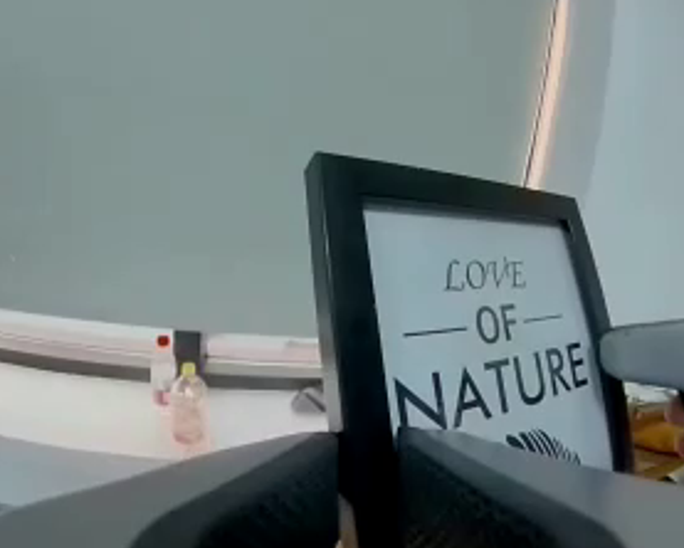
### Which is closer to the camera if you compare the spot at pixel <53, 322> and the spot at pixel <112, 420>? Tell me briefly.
The spot at pixel <112, 420>.

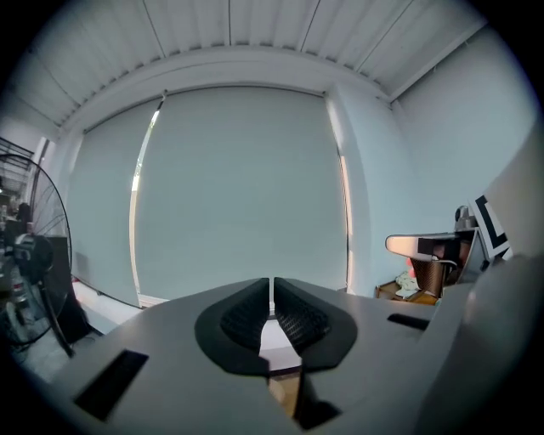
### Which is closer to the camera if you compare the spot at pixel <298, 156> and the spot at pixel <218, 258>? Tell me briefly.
The spot at pixel <218, 258>.

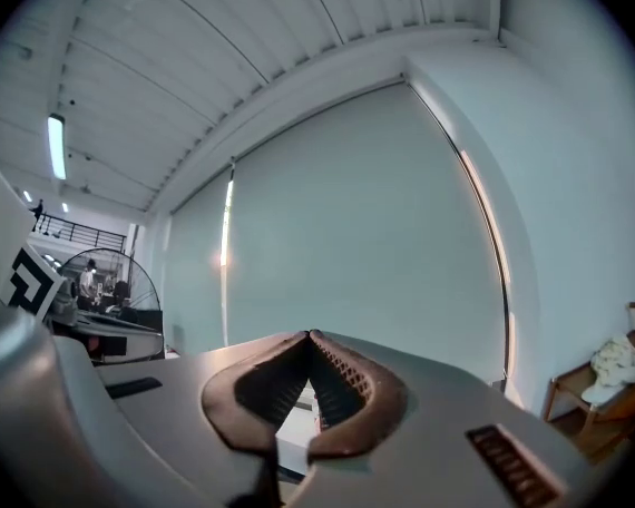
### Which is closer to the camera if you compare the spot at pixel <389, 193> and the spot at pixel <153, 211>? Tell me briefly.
The spot at pixel <389, 193>.

